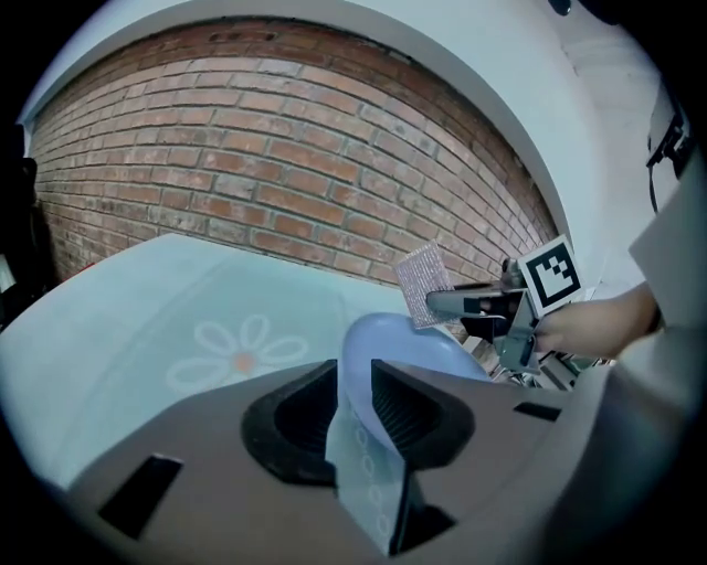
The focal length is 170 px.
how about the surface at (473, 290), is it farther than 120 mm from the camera Yes.
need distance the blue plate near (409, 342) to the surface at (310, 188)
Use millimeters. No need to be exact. 409
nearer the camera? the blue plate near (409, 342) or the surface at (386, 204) blue plate near (409, 342)
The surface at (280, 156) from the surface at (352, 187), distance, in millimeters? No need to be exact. 197
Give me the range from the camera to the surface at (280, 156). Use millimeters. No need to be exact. 325
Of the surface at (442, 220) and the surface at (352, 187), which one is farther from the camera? surface at (442, 220)
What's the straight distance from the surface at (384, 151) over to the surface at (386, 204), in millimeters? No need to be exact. 143
